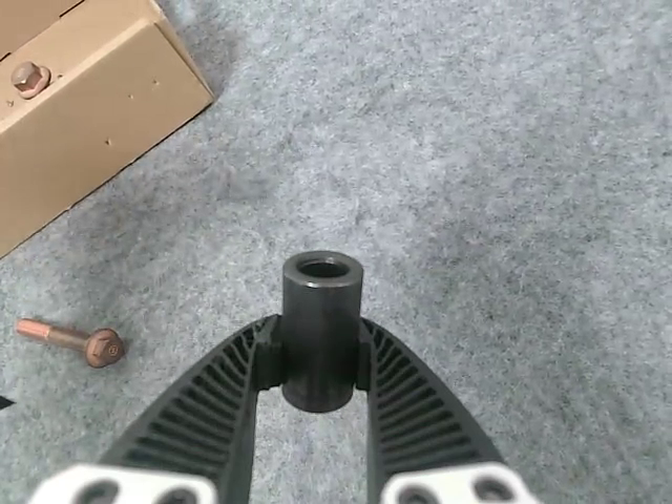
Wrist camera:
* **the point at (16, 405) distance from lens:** 26.4 cm
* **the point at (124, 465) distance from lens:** 7.8 cm
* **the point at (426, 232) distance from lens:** 23.9 cm
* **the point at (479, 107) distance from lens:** 25.7 cm
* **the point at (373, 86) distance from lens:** 28.1 cm
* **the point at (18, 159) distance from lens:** 26.3 cm
